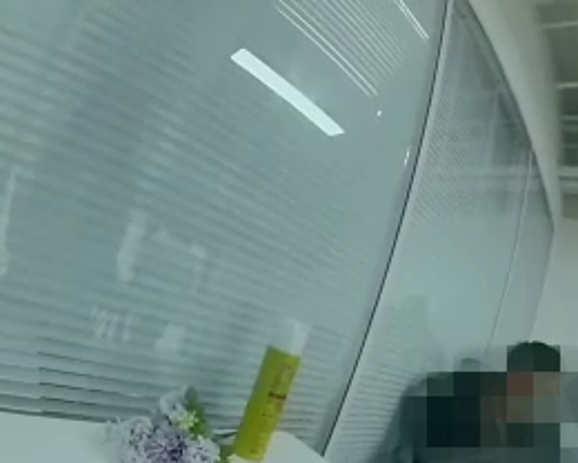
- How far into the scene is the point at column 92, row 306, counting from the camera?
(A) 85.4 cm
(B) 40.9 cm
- (B)
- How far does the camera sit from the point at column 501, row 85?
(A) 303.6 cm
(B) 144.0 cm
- (B)
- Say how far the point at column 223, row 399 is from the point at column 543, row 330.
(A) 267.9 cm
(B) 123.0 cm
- (A)
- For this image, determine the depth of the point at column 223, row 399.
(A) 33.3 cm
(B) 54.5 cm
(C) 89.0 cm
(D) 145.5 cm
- (B)
